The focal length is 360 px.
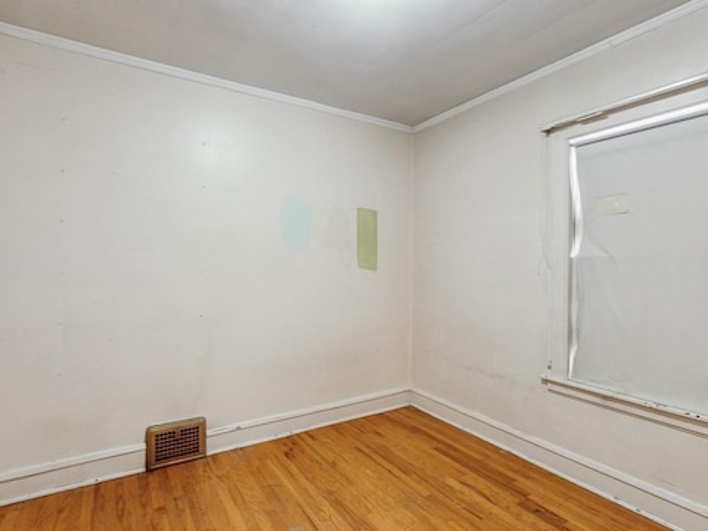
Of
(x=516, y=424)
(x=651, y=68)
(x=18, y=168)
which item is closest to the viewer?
(x=18, y=168)

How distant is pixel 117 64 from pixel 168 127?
0.44 metres

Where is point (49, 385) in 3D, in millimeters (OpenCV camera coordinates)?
(-1685, 663, 1793)

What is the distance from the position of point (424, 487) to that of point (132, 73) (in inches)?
118

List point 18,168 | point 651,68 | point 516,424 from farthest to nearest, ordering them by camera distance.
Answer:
point 516,424 > point 651,68 > point 18,168

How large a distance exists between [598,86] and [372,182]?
1555 mm

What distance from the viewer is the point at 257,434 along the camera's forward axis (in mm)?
2507

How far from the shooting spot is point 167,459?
6.91ft

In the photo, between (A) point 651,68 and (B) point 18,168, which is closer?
(B) point 18,168

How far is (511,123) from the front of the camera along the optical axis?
2679 mm

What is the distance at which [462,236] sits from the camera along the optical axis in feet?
9.83

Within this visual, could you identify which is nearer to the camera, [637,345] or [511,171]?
[637,345]

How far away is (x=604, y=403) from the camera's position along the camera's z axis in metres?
2.22

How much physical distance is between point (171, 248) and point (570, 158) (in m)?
2.52

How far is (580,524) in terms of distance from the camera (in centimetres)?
194

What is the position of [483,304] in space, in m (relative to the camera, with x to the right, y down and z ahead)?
(0.93, 0.29, 2.84)

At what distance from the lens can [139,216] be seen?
206 cm

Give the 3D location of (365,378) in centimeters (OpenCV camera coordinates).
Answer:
(7, 96, 313)

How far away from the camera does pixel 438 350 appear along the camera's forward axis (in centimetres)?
318

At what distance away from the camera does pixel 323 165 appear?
9.39 ft

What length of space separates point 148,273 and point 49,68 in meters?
1.24

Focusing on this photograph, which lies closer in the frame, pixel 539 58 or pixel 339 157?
pixel 539 58

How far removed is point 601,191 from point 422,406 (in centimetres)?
211
